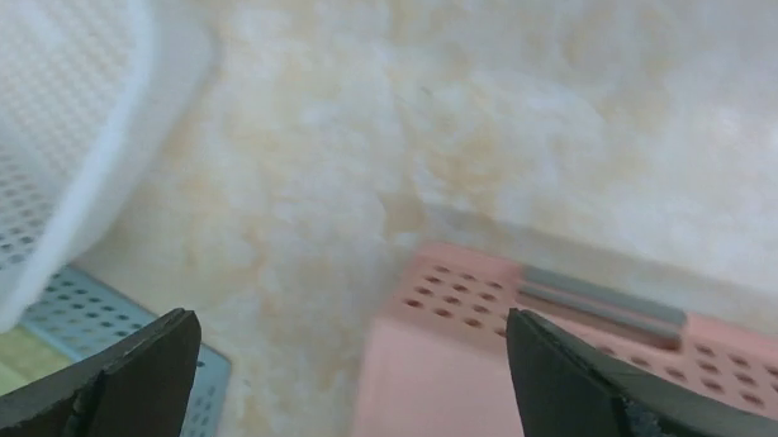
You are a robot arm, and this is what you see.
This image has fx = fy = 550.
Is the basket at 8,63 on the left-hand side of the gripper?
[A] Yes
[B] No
A
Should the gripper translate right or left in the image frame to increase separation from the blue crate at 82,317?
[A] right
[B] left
A
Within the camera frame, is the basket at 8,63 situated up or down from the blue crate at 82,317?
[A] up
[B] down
A
